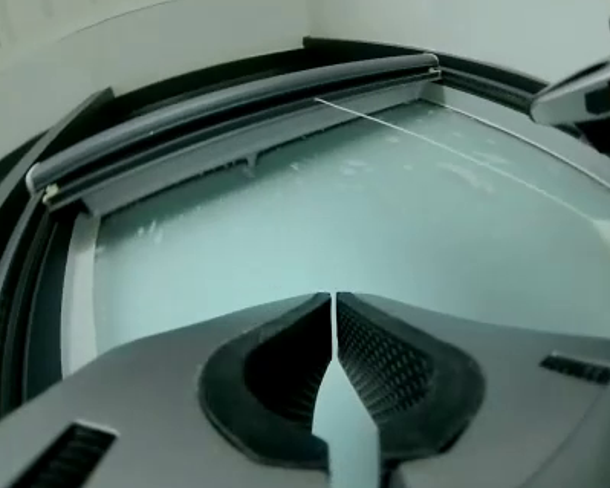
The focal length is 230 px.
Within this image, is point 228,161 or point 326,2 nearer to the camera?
point 228,161

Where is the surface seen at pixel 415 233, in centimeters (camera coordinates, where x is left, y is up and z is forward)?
(-11.9, 0.8, 23.5)

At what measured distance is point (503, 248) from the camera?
0.203 metres

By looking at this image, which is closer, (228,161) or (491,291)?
(491,291)

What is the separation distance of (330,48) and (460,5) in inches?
22.11

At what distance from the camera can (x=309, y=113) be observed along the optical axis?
34.5cm

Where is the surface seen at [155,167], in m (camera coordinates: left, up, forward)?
(0.214, 0.097, 0.288)

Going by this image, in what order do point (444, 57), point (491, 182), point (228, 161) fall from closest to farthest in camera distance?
point (491, 182), point (228, 161), point (444, 57)

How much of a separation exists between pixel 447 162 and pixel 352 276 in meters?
0.244

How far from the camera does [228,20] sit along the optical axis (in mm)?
634

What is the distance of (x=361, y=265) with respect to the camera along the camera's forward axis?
22.4 centimetres

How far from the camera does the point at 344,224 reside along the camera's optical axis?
10.10 inches

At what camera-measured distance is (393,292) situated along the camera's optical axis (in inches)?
7.95

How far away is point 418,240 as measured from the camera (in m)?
0.230

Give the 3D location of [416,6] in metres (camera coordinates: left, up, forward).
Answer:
(-0.293, 0.624, 0.365)

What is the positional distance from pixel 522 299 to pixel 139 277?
39.3 cm

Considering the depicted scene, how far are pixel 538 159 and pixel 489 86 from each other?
7.38 inches

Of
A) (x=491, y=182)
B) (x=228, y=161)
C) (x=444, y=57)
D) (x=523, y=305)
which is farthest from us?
(x=444, y=57)

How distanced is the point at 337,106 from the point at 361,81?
64 mm

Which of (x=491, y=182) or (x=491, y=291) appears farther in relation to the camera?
(x=491, y=182)

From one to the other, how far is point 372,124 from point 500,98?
0.285 meters

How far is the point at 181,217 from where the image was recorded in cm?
29.2

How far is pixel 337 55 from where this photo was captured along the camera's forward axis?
2.308 feet
